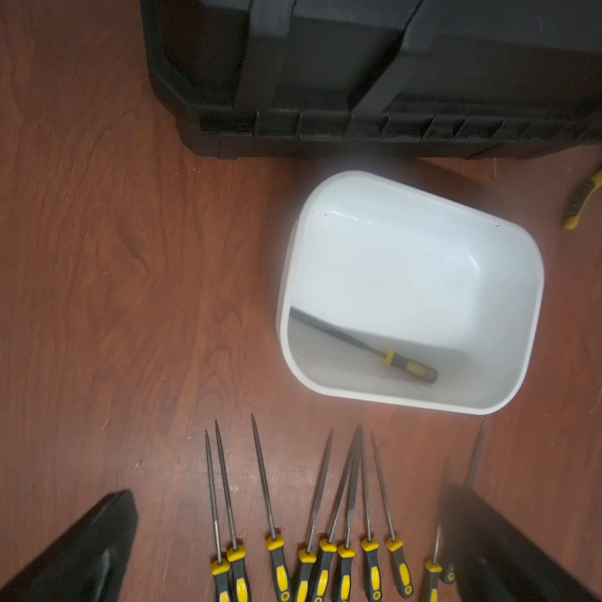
Operator: sideways move needed to align with the storage box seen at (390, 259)?
A: 10.0 centimetres to the right B: 10.0 centimetres to the left
Robot: A: 10.0 centimetres to the right
Operator: how far ahead along the gripper direction is the storage box
A: 55.1 centimetres B: 12.5 centimetres C: 6.0 centimetres D: 26.3 centimetres
Robot: D: 26.3 centimetres
